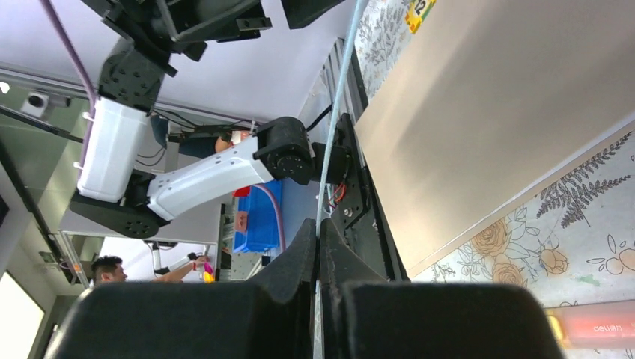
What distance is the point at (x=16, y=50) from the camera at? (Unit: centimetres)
63.1 centimetres

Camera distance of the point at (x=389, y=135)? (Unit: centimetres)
42.2 centimetres

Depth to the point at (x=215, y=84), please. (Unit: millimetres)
746 millimetres

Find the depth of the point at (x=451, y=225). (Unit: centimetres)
31.4 centimetres

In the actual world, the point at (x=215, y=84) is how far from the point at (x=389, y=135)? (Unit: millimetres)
494 millimetres

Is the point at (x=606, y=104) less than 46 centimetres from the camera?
Yes

